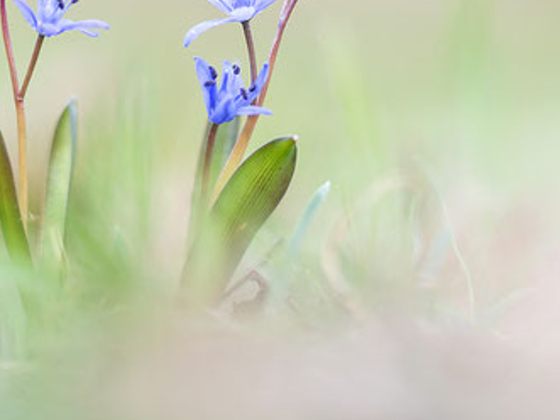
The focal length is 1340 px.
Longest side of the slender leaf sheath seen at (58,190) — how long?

At full length, the slender leaf sheath seen at (58,190) measures close to 5.0 centimetres.

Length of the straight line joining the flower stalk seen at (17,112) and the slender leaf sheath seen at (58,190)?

The actual distance between the flower stalk seen at (17,112) and the slender leaf sheath seen at (58,190) is close to 2.8 centimetres.

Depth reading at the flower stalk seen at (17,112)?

The camera is separated from the flower stalk seen at (17,112) by 37.9 centimetres.

